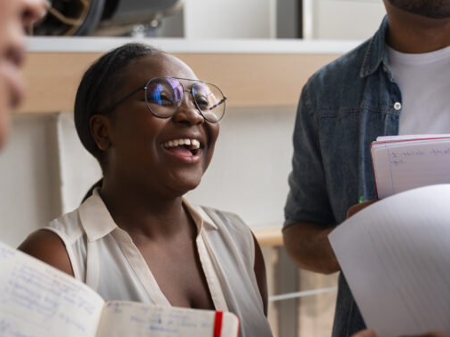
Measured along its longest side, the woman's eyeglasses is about 16.6 cm.
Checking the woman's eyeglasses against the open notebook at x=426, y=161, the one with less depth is the open notebook.
